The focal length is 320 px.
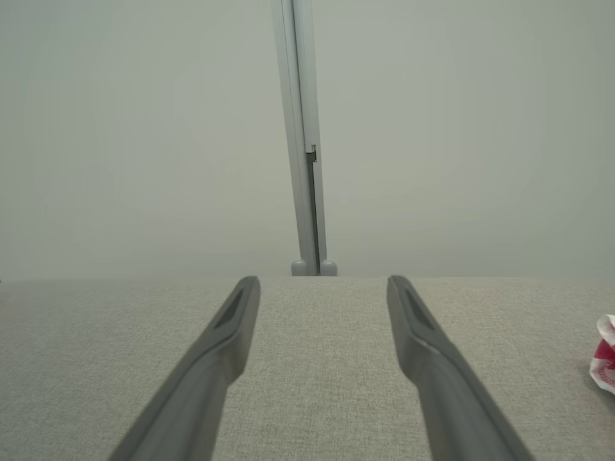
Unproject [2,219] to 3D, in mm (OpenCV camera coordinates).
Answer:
(-828, -29, 861)

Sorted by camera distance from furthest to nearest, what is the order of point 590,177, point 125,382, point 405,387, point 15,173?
1. point 15,173
2. point 590,177
3. point 125,382
4. point 405,387

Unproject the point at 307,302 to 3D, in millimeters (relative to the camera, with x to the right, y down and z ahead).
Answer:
(0, 82, 354)

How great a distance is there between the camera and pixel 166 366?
0.868 feet

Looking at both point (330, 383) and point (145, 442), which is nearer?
point (145, 442)

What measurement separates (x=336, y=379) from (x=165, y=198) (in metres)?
0.657

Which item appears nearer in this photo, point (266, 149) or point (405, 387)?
point (405, 387)

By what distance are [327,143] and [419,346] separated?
61.4cm

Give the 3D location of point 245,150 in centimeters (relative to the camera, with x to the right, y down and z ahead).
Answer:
(-13.1, -16.8, 68.6)

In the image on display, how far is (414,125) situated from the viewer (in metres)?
0.610

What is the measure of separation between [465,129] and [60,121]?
856 millimetres

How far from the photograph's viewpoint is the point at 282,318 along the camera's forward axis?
12.71 inches

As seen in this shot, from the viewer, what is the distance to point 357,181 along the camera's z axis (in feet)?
2.194

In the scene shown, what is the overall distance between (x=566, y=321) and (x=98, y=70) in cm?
88.3

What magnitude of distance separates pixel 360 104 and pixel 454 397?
2.045ft

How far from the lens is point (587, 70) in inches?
20.73

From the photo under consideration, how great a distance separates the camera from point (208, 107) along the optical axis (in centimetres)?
66.6

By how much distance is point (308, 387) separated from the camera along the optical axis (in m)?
0.230

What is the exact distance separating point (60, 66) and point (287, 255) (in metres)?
0.620

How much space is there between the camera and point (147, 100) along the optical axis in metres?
0.680

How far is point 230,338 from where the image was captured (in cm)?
7.7

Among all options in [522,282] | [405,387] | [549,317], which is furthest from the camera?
[522,282]

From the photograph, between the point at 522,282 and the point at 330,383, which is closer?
the point at 330,383
